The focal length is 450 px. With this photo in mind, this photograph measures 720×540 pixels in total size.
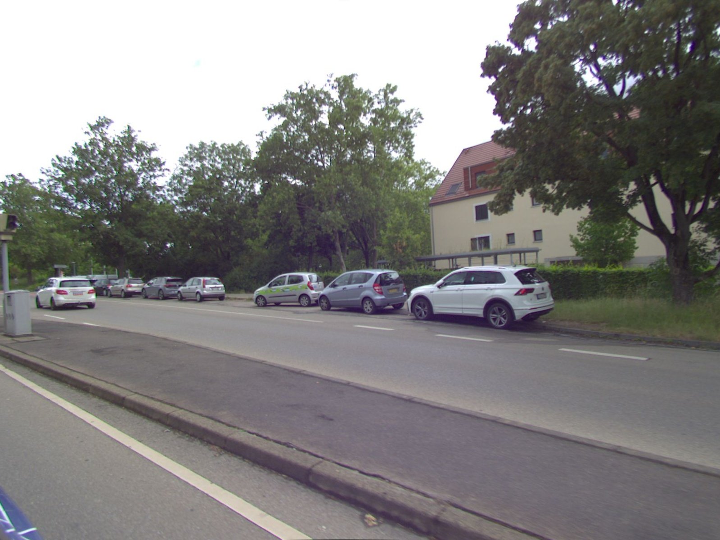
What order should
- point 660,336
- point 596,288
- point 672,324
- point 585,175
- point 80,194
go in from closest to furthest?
point 660,336, point 672,324, point 585,175, point 596,288, point 80,194

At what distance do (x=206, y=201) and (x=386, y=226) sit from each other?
16.8 metres

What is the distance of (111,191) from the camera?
137 feet

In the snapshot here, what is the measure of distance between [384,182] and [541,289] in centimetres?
3597

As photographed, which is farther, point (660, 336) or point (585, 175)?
point (585, 175)

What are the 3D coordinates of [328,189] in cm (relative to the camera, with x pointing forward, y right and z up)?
(3562, -253, 622)

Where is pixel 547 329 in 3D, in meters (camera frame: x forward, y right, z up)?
(11.99, 4.93, -1.51)

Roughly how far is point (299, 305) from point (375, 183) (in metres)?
21.7

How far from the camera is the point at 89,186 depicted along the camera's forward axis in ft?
122

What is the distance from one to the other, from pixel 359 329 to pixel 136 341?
5.82 meters

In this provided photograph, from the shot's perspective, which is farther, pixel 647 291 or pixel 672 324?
pixel 647 291

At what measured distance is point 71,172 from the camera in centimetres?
3795

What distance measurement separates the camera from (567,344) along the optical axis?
32.4 ft

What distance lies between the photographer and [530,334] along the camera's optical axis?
39.5 ft

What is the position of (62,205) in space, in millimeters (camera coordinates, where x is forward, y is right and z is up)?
(39417, -26642, 5633)

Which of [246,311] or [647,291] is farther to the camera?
[246,311]

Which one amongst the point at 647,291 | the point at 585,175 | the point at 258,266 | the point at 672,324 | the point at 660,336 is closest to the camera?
the point at 660,336

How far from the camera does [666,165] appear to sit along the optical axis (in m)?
10.8

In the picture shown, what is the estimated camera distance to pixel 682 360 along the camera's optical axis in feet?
26.2

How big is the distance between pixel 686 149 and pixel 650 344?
15.1ft

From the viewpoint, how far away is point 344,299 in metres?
17.3

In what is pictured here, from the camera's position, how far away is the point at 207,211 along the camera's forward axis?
40892 mm

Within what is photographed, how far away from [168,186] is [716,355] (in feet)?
141
